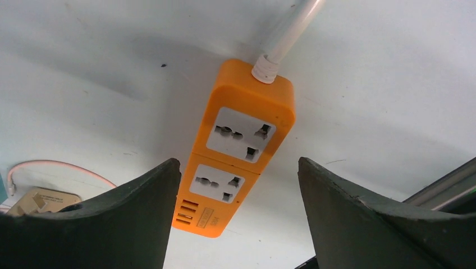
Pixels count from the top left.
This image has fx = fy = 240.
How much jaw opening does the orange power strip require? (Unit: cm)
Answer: 4.6
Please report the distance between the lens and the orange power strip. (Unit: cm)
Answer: 13.2
